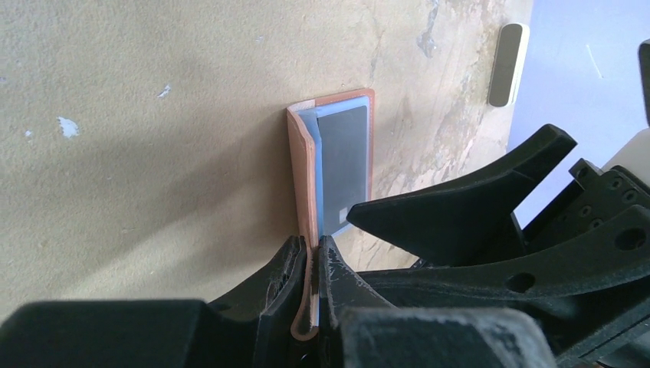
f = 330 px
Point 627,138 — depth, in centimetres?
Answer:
50.1 centimetres.
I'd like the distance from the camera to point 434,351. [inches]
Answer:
1.2 inches.
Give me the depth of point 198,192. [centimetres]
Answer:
15.9 centimetres.
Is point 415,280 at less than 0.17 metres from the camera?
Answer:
Yes.
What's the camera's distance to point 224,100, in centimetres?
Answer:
15.7 centimetres.
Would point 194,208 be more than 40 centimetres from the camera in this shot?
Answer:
No.
